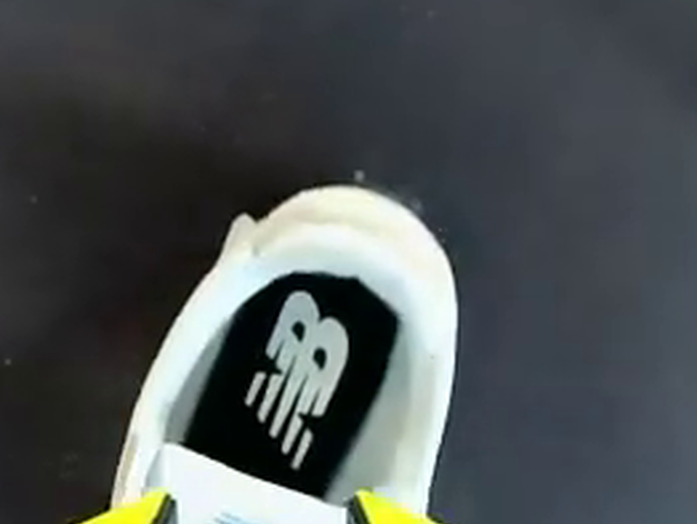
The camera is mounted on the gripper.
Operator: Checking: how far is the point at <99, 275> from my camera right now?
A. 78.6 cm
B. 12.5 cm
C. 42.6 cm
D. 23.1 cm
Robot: D
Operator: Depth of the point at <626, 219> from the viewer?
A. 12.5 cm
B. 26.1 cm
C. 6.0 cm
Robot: B
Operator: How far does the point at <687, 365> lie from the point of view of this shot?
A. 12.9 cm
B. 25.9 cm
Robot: B
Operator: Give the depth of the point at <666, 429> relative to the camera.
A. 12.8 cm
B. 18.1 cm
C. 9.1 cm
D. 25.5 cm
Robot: D
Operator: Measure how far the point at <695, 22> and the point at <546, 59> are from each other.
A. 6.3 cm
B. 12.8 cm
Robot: B
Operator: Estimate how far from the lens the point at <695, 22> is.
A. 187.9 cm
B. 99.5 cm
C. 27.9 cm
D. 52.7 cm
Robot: C
